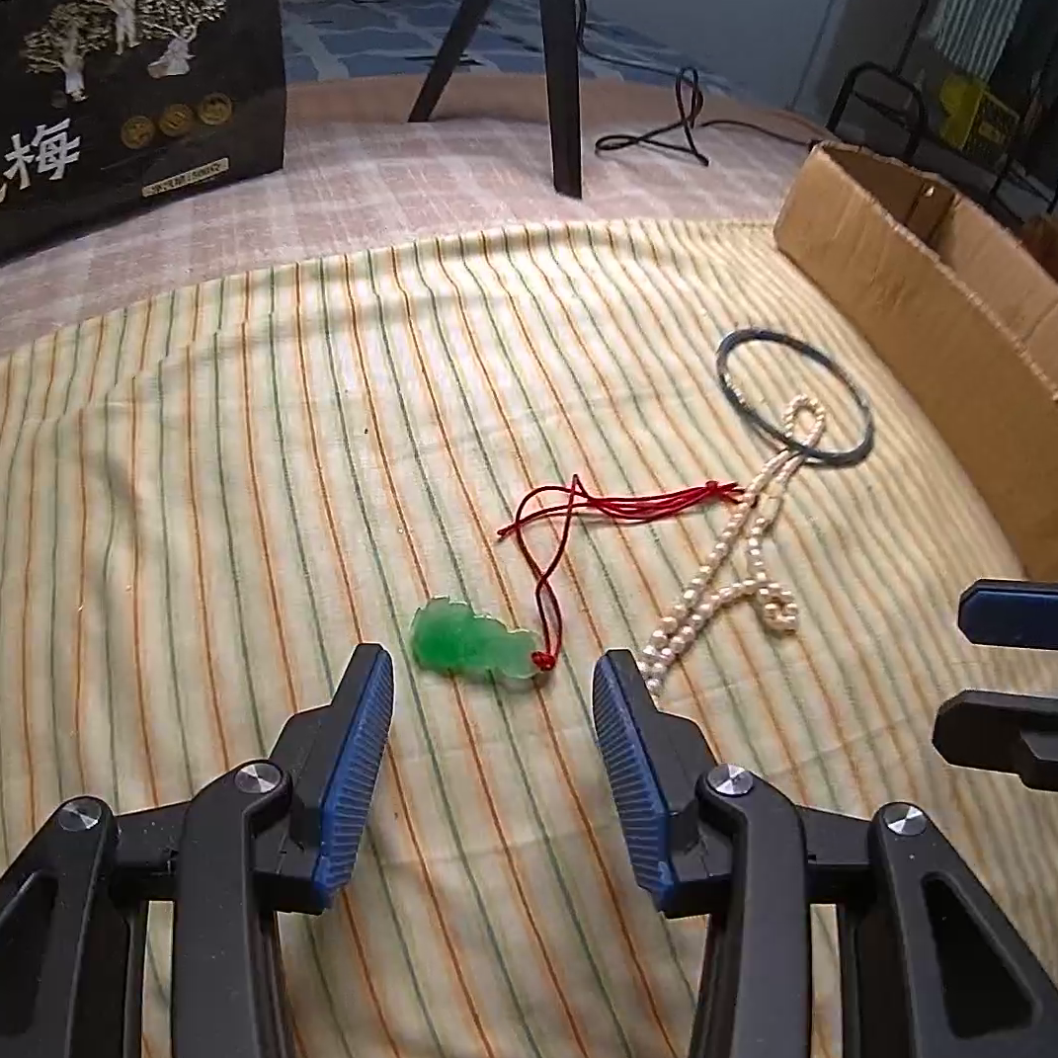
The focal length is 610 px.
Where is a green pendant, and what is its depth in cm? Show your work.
Pixel: (472, 644)
Edges: (410, 629), (534, 653)
Apparent size = √((534 − 410)² + (653 − 629)²) = 126 px
Physical size ≈ 3.0 cm
Depth = focal length × physical size ÷ apparent size = 610 × 3.0 ÷ 126 = 14.5 cm
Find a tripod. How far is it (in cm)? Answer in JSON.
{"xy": [552, 12], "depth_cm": 23.5}
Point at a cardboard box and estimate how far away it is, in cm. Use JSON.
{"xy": [969, 311], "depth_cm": 17.2}
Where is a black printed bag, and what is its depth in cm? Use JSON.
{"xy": [60, 109], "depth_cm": 18.0}
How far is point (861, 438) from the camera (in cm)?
20.3
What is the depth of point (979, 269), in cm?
27.8
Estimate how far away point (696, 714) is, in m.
0.137
